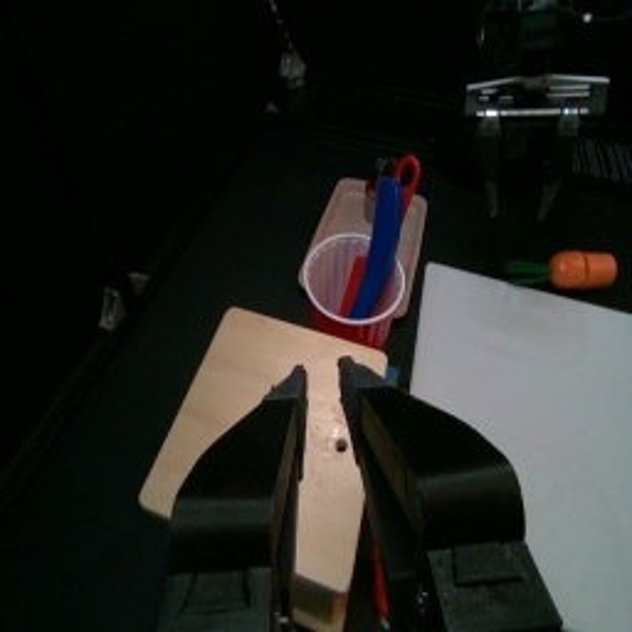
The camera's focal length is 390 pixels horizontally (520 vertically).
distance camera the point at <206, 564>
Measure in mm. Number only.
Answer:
69
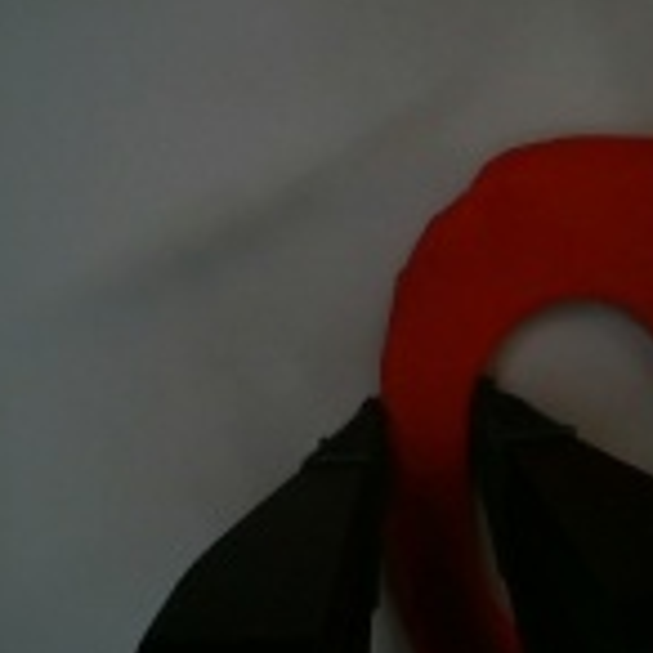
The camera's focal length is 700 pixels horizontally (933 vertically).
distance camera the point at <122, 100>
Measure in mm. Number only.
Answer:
160
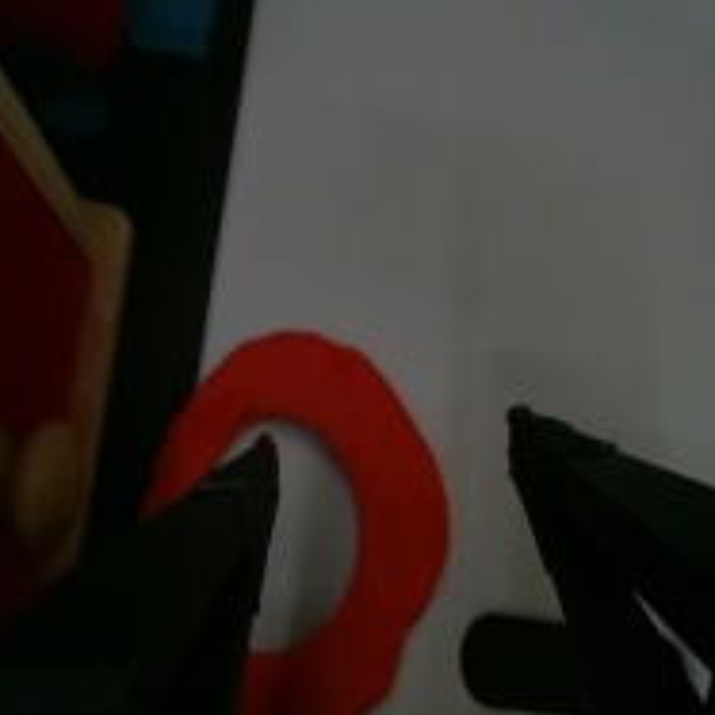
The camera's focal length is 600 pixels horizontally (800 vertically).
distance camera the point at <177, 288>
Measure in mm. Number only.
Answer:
221
